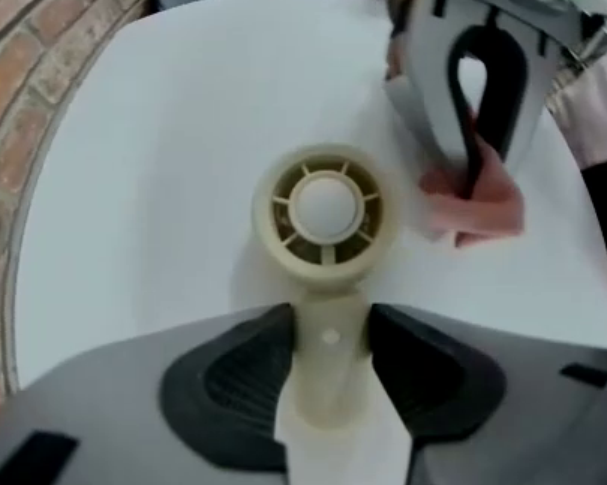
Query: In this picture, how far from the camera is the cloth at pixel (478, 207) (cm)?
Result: 8.5cm
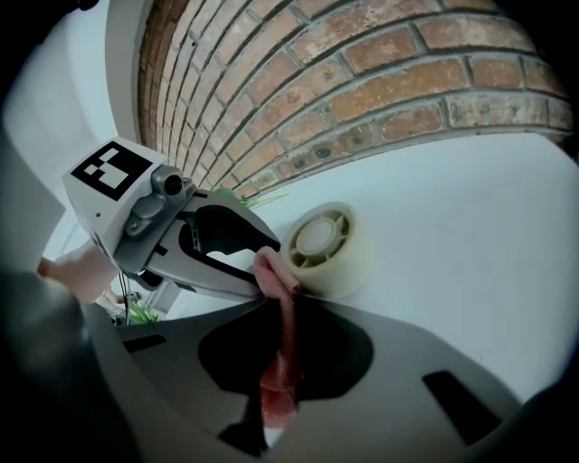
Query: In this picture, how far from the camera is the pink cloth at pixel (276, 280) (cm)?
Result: 10.3cm
